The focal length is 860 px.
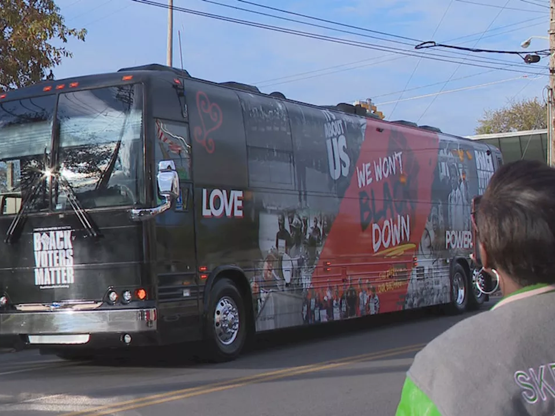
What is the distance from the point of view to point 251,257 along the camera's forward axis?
11.8 meters

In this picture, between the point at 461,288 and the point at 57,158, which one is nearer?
the point at 57,158

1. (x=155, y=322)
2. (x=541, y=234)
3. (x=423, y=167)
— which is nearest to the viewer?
(x=541, y=234)

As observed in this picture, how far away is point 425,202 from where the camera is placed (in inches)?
677

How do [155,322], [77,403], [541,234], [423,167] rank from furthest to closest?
1. [423,167]
2. [155,322]
3. [77,403]
4. [541,234]

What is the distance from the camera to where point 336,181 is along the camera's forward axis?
1417 centimetres

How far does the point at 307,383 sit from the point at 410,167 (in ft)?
26.7

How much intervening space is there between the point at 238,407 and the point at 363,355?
12.9 ft

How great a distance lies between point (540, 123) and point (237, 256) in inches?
2527

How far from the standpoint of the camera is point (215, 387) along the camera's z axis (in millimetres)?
9106

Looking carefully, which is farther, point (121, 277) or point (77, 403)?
point (121, 277)

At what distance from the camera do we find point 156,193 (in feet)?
32.9

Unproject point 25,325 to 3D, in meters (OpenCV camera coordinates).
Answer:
(-3.04, 1.41, 10.29)

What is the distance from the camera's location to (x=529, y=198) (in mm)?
2165

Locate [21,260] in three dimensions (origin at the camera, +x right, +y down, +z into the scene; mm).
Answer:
(-3171, 655, 10541)

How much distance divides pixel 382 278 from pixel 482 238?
1307cm

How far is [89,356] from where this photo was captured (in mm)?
12142

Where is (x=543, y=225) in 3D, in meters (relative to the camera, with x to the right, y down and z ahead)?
(0.65, 0.04, 2.15)

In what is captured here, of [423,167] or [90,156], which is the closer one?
[90,156]

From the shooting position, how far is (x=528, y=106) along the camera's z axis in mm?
72999

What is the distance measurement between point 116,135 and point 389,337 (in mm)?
5972

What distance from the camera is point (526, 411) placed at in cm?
195

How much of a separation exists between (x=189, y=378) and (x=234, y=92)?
423 centimetres
